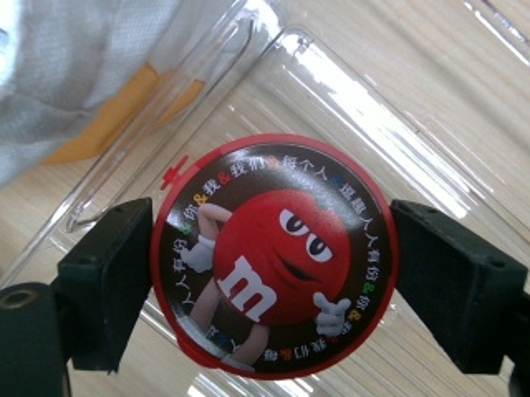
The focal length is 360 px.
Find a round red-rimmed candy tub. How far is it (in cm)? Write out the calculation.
Position in the image: (272, 252)
Opposite edges: (151, 256), (398, 256)
Size in pixels = 398 - 151 = 247 px
True size ≈ 5.4 cm
Distance = focal length · true size / size in pixels = 360 · 5.4 / 247 = 7.9 cm
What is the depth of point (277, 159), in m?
0.076
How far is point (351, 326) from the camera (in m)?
0.077
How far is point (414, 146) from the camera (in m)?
0.171
